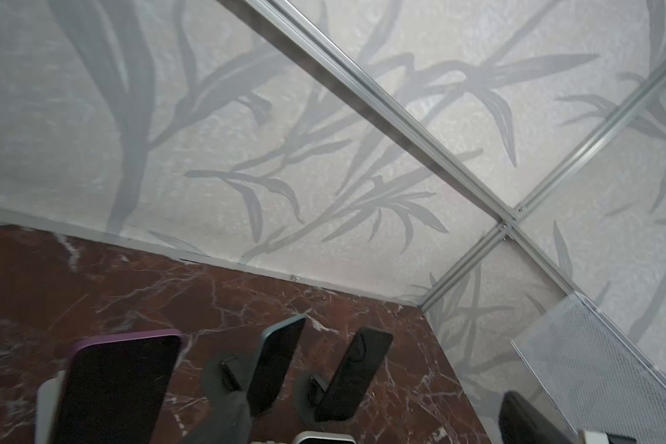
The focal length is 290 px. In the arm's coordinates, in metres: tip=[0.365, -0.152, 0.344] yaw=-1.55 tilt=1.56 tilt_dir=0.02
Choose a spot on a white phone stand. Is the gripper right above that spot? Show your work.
White phone stand: at (47, 389)
Going straight down, the gripper lands: below the image
Offset right in the image ≈ -0.156 m
Offset up in the image ≈ 0.134 m
Image right, in the arm's axes = (cos(yaw), sin(yaw)) = (cos(-1.55), sin(-1.55)) = (0.021, -1.000)
Image up, in the arm's axes = (-sin(yaw), cos(yaw)) = (1.000, 0.021)
Move = offset right × image right + offset up × image up = -0.156 × (0.021, -1.000) + 0.134 × (1.000, 0.021) = (0.131, 0.159) m
New position = tip + move = (0.365, -0.152) + (0.131, 0.159) = (0.496, 0.007) m
Length of the move = √(0.131² + 0.159²) = 0.206 m
Lined up (within 0.02 m)? 0.206 ≥ 0.02, so no
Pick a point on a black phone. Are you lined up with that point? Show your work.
Black phone: at (372, 341)
Going straight down, the gripper lands: below the image
Offset right in the image ≈ 0.132 m
Offset up in the image ≈ 0.253 m
Image right, in the arm's axes = (cos(yaw), sin(yaw)) = (cos(-1.55), sin(-1.55)) = (0.021, -1.000)
Image up, in the arm's axes = (-sin(yaw), cos(yaw)) = (1.000, 0.021)
Move = offset right × image right + offset up × image up = 0.132 × (0.021, -1.000) + 0.253 × (1.000, 0.021) = (0.256, -0.127) m
New position = tip + move = (0.365, -0.152) + (0.256, -0.127) = (0.621, -0.279) m
Length of the move = √(0.256² + (-0.127)²) = 0.286 m
Lined up (within 0.02 m)? 0.286 ≥ 0.02, so no
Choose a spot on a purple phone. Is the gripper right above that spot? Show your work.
Purple phone: at (119, 369)
Going straight down, the gripper lands: below the image
Offset right in the image ≈ -0.099 m
Offset up in the image ≈ 0.103 m
Image right, in the arm's axes = (cos(yaw), sin(yaw)) = (cos(-1.55), sin(-1.55)) = (0.021, -1.000)
Image up, in the arm's axes = (-sin(yaw), cos(yaw)) = (1.000, 0.021)
Move = offset right × image right + offset up × image up = -0.099 × (0.021, -1.000) + 0.103 × (1.000, 0.021) = (0.101, 0.101) m
New position = tip + move = (0.365, -0.152) + (0.101, 0.101) = (0.466, -0.051) m
Length of the move = √(0.101² + 0.101²) = 0.143 m
Lined up (within 0.02 m)? 0.143 ≥ 0.02, so no
